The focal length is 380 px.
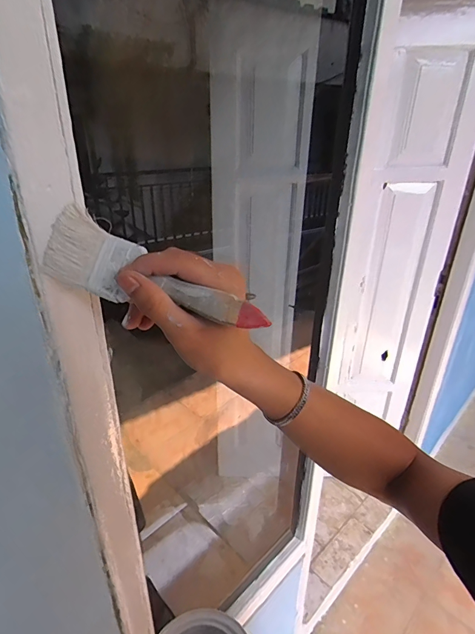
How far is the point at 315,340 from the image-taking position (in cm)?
73.6

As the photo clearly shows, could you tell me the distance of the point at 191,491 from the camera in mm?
1814

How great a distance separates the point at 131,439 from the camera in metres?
2.133

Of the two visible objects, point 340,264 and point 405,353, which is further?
point 405,353

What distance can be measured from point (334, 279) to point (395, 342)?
92.7 centimetres

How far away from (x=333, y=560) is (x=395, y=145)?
1494 millimetres

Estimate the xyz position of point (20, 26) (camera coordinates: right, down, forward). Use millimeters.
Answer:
(-139, -186, 241)

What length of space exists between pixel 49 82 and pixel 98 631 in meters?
0.713

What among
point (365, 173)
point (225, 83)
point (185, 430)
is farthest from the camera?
point (185, 430)

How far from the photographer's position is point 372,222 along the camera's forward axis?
4.077 ft

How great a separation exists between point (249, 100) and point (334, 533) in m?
1.620

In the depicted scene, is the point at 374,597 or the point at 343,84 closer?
the point at 343,84

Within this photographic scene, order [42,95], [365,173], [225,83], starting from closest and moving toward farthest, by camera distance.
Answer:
[42,95], [225,83], [365,173]

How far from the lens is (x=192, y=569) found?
1.500 metres

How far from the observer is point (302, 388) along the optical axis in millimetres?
352

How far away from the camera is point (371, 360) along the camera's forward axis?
4.979 ft

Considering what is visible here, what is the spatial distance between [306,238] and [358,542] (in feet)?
4.621

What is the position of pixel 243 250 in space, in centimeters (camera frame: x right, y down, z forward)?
(1.9, -22.4, 126.1)

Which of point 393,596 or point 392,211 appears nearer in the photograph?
point 392,211

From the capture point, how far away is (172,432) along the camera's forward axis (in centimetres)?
217.6

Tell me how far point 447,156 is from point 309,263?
797 millimetres

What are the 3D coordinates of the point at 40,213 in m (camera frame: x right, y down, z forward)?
(-0.148, -0.078, 0.283)

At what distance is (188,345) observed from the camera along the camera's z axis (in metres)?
0.289
